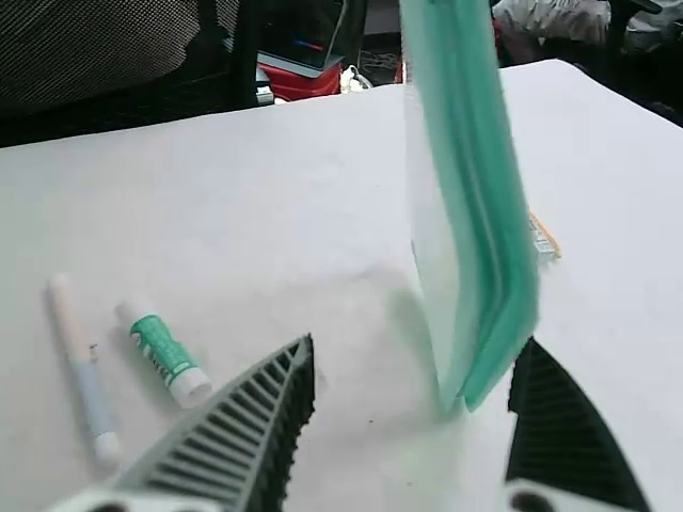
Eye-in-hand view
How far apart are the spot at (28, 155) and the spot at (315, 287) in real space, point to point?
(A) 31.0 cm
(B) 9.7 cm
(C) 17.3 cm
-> A
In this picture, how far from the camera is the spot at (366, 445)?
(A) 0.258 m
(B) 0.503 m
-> A
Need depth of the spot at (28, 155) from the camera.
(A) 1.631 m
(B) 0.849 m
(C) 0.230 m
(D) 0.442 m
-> D
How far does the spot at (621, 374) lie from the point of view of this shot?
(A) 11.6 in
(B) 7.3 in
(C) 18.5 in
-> A
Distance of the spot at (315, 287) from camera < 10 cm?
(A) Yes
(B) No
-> B
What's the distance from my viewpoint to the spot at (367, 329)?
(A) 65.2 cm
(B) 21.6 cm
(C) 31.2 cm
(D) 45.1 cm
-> C
